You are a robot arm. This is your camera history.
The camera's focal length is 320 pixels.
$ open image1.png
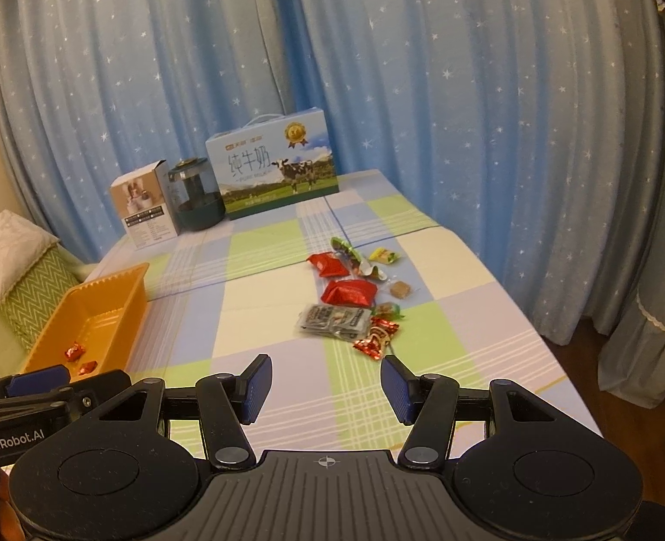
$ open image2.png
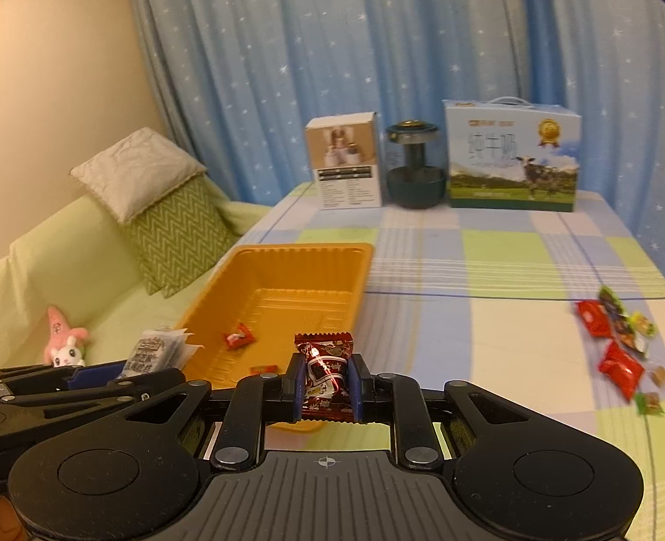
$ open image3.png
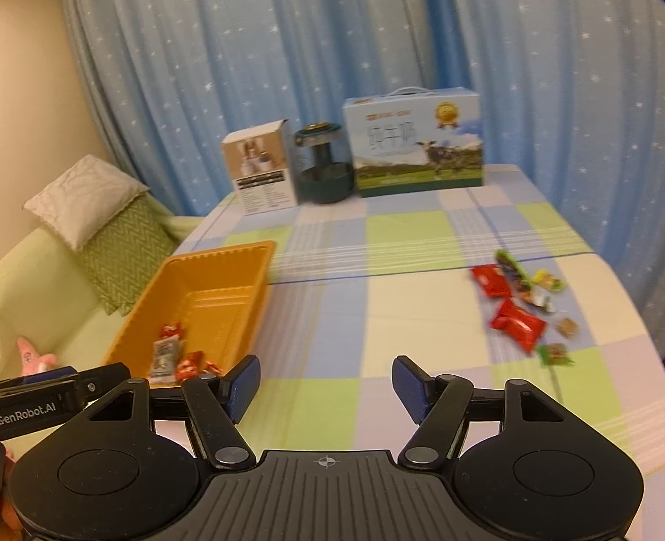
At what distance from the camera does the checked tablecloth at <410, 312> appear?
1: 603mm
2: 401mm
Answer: 2
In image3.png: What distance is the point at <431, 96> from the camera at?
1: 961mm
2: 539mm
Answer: 2
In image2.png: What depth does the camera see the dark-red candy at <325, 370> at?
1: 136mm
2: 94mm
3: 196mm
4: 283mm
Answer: 1
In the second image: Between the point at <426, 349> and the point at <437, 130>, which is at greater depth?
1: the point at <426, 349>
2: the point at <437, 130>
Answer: 2
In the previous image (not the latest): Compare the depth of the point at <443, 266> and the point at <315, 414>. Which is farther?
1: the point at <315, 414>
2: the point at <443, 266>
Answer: 2
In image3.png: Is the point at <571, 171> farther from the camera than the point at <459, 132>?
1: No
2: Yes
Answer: 2
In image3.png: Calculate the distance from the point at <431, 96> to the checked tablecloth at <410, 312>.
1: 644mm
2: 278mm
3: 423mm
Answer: 3
